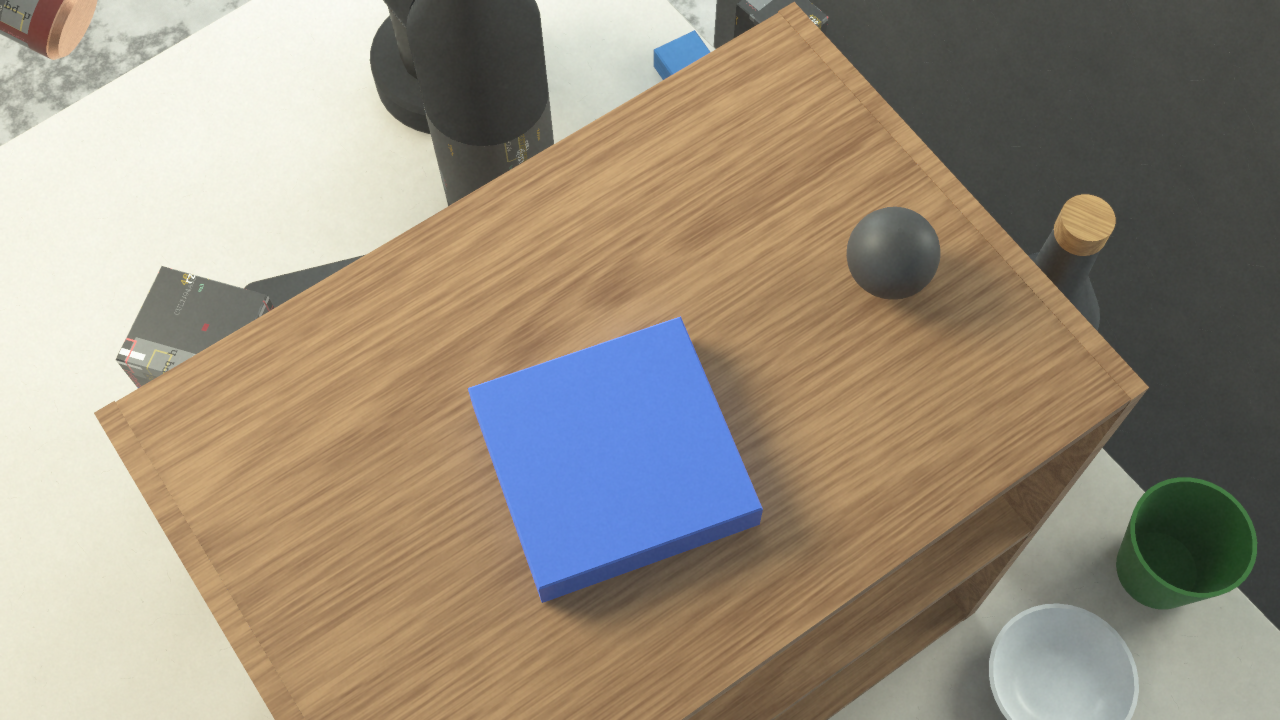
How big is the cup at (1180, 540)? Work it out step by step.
Actual span ≈ 9.0 cm
Opposite edges: (1116, 559), (1251, 521)
Span in the image = √((1251 − 1116)² + (559 − 521)²) = 140 px
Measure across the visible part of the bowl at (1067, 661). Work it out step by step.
Actual span ≈ 9.6 cm
Opposite edges: (989, 661), (1133, 661)
Span in the image = 1133 − 989 = 144 px
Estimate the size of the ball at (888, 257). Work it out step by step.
Actual span ≈ 4.2 cm
Opposite edges: (860, 286), (926, 220)
Span in the image = √((926 − 860)² + (286 − 220)²) = 93 px
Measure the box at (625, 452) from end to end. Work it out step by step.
Actual span ≈ 10.1 cm
Opposite edges: (504, 495), (723, 419)
Span in the image = √((723 − 504)² + (495 − 419)²) = 232 px
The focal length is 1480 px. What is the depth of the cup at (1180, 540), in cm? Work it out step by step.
Depth = focal length × actual span / span in the image = 1480 × 9.0 / 140 = 95.1 cm
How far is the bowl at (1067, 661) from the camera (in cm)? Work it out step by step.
Depth = focal length × actual span / span in the image = 1480 × 9.6 / 144 = 98.7 cm
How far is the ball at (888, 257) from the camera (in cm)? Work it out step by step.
Depth = focal length × actual span / span in the image = 1480 × 4.2 / 93 = 66.8 cm
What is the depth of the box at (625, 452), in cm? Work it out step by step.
Depth = focal length × actual span / span in the image = 1480 × 10.1 / 232 = 64.4 cm
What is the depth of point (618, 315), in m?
0.695
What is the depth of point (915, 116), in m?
1.571
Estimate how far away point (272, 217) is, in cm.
117.5
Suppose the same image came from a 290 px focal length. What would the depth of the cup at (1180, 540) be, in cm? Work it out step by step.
Depth = focal length × actual span / span in the image = 290 × 9.0 / 140 = 18.6 cm
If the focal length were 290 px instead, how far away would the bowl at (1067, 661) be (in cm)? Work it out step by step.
Depth = focal length × actual span / span in the image = 290 × 9.6 / 144 = 19.3 cm
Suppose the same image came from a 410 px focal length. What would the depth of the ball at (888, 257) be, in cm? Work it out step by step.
Depth = focal length × actual span / span in the image = 410 × 4.2 / 93 = 18.5 cm
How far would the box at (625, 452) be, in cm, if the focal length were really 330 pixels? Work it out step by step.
Depth = focal length × actual span / span in the image = 330 × 10.1 / 232 = 14.4 cm
